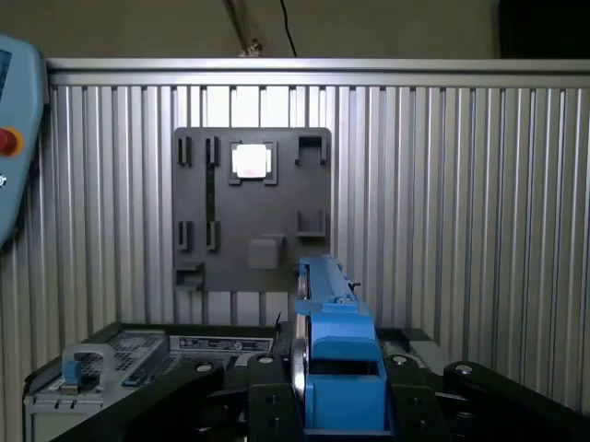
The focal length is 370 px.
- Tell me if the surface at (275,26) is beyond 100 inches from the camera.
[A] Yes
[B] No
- B
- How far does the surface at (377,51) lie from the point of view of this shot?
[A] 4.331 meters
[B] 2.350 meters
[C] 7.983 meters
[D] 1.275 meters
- D
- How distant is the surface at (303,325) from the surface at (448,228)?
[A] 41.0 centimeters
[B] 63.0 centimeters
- A
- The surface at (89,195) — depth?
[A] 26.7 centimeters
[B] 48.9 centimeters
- B
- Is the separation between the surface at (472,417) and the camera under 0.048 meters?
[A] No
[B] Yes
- A
